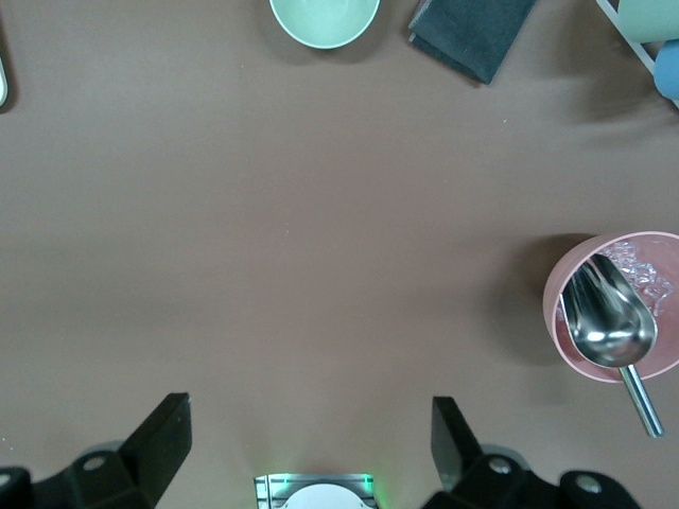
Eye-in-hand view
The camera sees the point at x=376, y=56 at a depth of 49.0 centimetres.
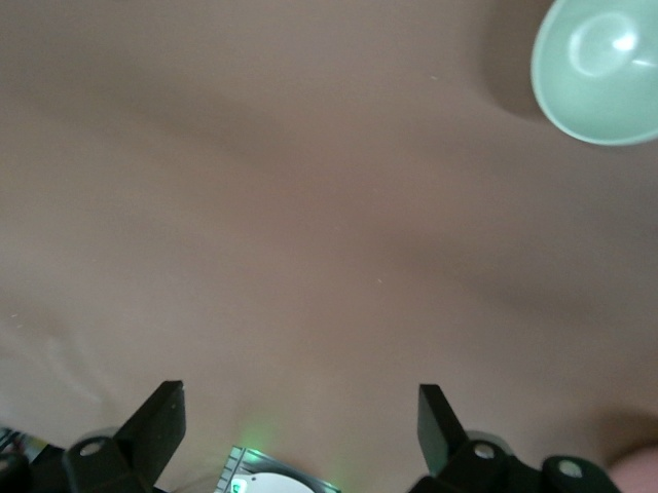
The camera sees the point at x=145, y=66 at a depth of 37.3 centimetres.
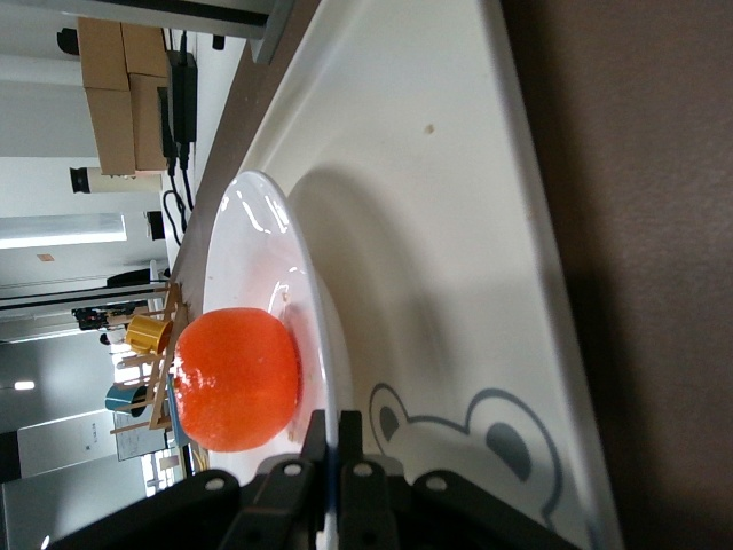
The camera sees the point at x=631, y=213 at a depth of 8.8 centimetres.
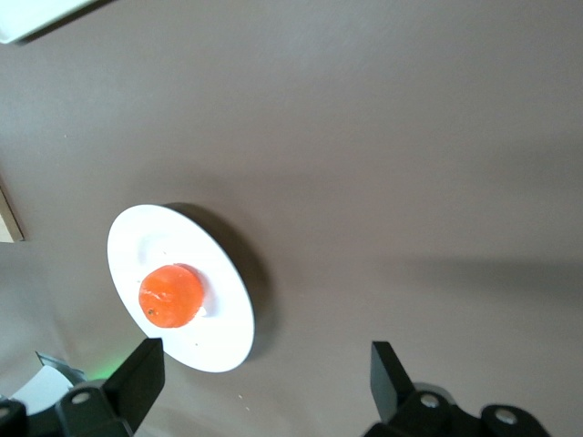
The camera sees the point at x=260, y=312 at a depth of 39.6 centimetres.
